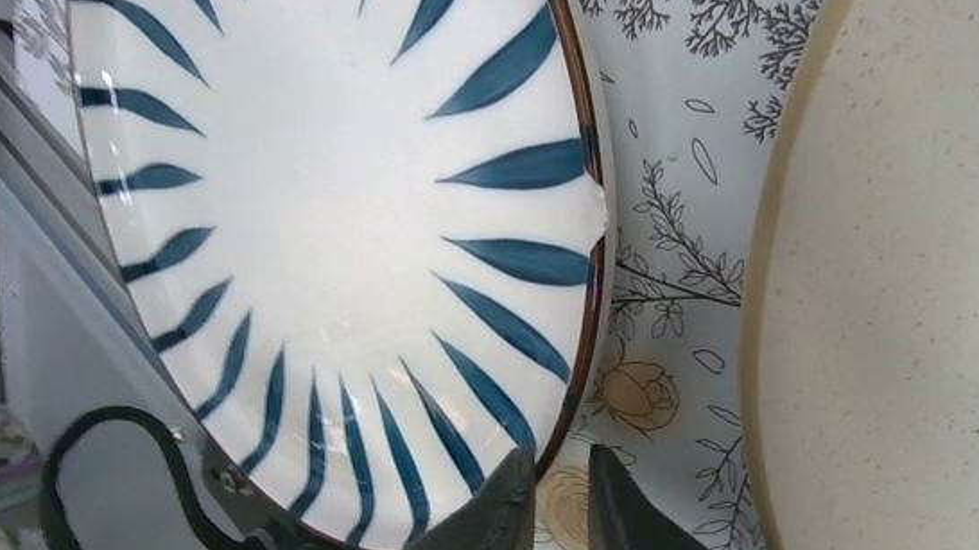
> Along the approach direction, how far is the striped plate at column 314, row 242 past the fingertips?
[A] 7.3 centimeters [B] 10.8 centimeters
[A]
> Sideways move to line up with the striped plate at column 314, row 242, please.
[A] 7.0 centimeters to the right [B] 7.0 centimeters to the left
[B]
